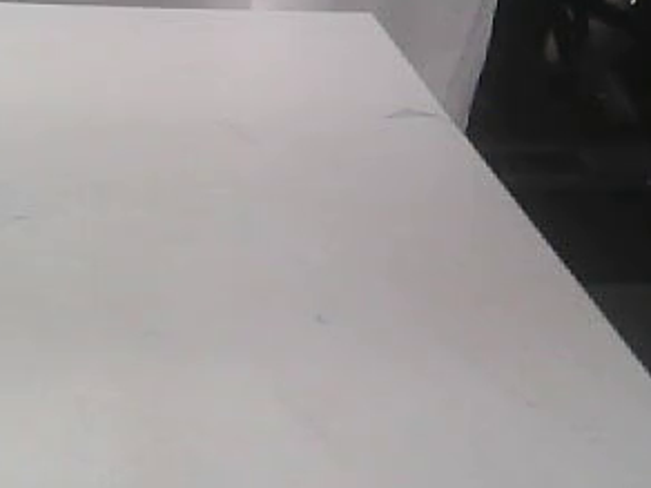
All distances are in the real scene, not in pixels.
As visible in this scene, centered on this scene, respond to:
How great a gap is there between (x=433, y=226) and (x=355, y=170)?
0.197 ft

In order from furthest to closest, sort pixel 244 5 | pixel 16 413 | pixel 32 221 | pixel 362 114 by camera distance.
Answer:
pixel 244 5 > pixel 362 114 > pixel 32 221 > pixel 16 413

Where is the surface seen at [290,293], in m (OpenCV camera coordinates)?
(-0.014, 0.020, 0.459)

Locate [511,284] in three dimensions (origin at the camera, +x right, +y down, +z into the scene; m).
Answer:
(0.079, 0.018, 0.490)

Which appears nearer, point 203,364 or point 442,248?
point 203,364

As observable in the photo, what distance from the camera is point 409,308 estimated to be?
462mm

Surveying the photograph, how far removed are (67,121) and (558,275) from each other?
0.845 ft

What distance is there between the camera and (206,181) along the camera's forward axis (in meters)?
0.535

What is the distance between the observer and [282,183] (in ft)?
1.781

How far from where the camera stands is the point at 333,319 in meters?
0.447

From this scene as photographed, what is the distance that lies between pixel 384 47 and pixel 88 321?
0.360m

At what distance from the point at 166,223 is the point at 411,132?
0.577 ft

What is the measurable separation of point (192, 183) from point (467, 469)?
0.704ft

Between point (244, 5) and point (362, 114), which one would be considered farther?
point (244, 5)

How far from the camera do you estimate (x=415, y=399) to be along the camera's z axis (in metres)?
0.409

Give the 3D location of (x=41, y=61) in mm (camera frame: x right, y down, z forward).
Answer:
(-166, -107, 633)

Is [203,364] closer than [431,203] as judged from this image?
Yes

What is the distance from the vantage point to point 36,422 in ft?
1.201

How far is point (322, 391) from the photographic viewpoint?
1.332 feet

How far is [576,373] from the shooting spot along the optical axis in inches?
17.30

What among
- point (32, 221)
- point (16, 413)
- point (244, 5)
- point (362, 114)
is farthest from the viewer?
point (244, 5)

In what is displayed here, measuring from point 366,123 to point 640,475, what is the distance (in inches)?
10.99

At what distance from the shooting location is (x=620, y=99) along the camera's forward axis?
83.07 inches
